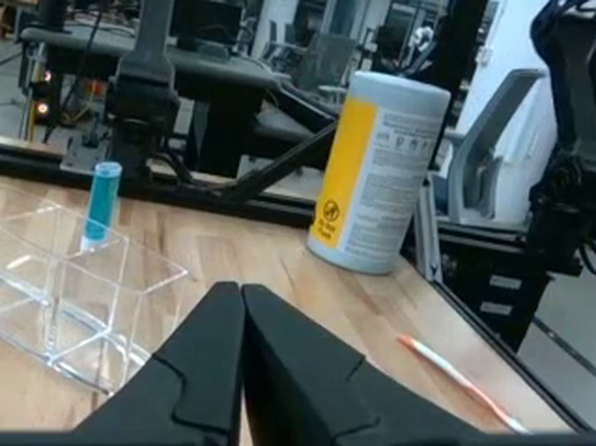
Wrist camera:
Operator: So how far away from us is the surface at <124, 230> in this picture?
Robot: 47.9 centimeters.
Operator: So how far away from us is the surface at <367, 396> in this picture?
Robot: 6.9 centimeters.
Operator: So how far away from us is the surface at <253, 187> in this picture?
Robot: 62.9 centimeters.
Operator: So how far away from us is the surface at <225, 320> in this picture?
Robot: 8.9 centimeters.
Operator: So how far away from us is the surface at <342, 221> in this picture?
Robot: 55.9 centimeters.
